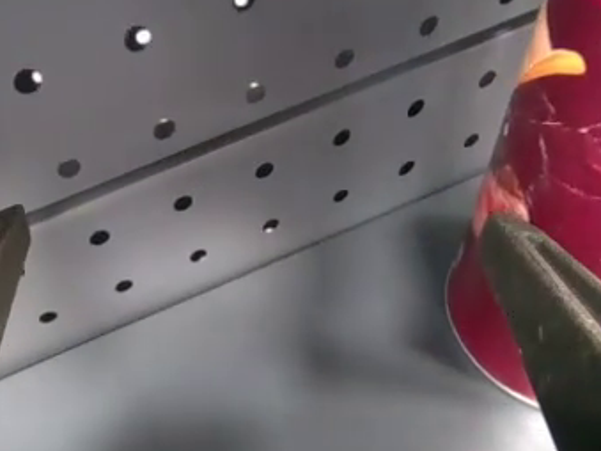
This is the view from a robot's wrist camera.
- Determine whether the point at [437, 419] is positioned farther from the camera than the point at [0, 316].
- Yep.
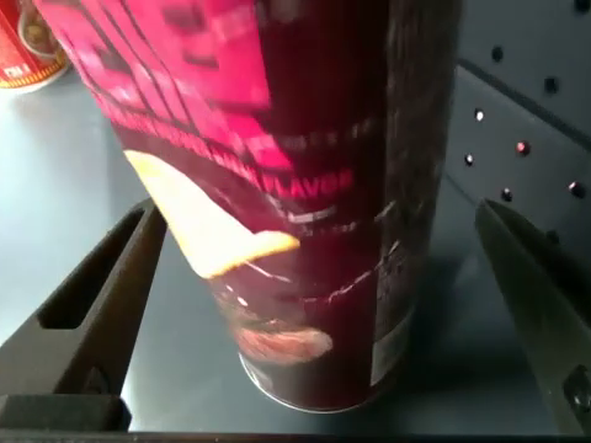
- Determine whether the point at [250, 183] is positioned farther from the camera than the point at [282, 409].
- Nope.
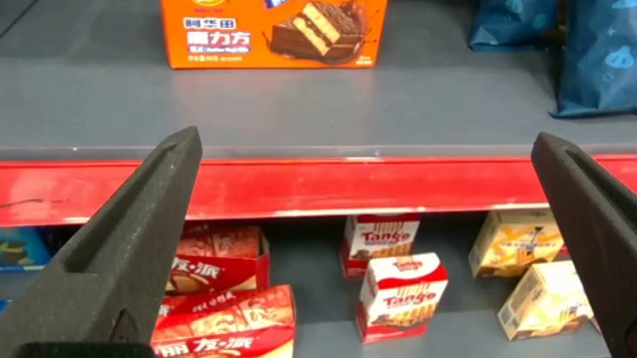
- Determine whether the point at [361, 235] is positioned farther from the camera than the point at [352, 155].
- Yep.
